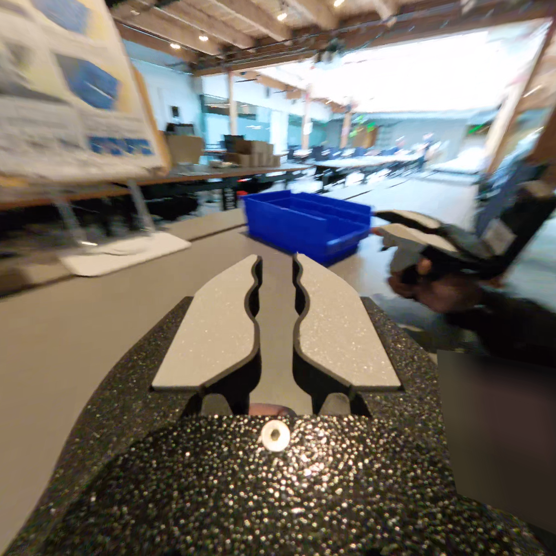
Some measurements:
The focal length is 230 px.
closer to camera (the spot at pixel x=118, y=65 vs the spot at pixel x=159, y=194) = the spot at pixel x=118, y=65
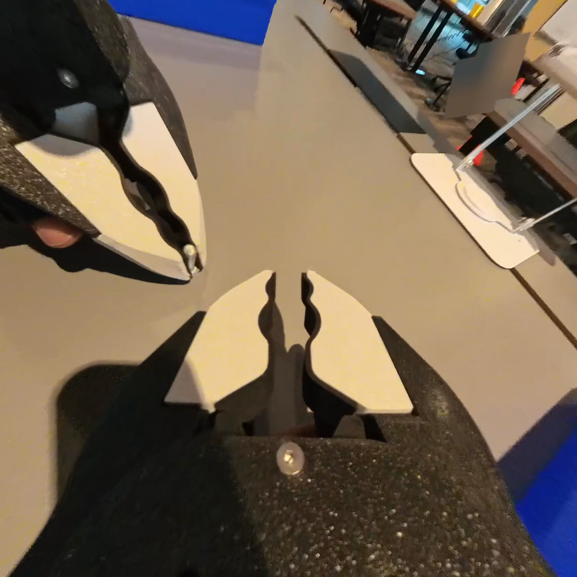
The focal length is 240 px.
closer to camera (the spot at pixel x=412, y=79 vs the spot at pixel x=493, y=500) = the spot at pixel x=493, y=500
